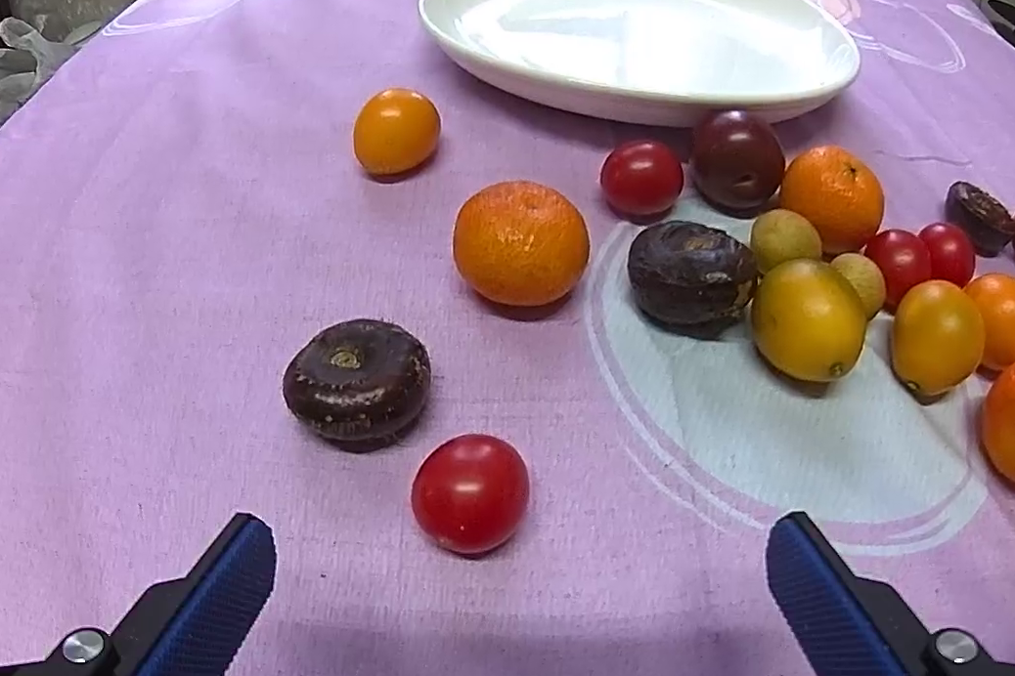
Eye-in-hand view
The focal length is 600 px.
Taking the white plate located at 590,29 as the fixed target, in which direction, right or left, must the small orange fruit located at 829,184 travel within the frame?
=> left
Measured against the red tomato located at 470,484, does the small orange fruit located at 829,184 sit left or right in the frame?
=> right
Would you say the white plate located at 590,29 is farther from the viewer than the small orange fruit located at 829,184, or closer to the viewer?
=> farther
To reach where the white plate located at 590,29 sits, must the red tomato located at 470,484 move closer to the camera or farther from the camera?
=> farther
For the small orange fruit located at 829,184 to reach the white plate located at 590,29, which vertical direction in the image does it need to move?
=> up
